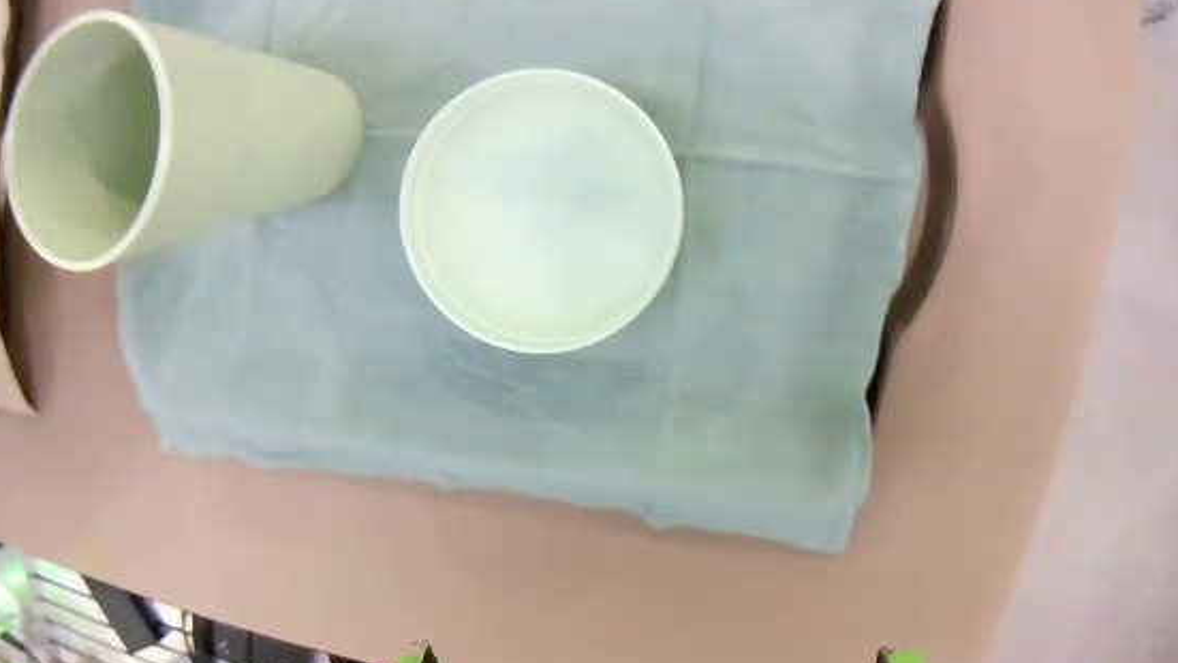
Query: Confirm or deny: the pale green bowl near (544, 210) is wider than 2.3 in. Answer yes or no.
Result: Yes
Query: What is the depth value of the pale green bowl near (544, 210)?
Result: 12.8 in
Query: Checking: how far is the green mat near (747, 202) from my camera right now?
Result: 13.0 in
